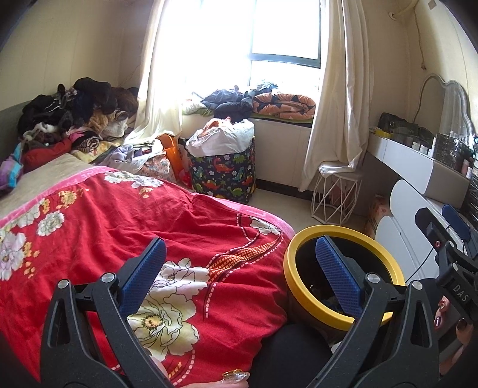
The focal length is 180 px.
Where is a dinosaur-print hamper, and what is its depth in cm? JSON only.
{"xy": [228, 177], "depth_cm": 128.3}
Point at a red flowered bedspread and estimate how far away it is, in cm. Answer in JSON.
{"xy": [216, 297], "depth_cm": 23.3}
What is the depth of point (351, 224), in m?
1.257
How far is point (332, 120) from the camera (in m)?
1.149
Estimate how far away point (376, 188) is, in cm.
122.4
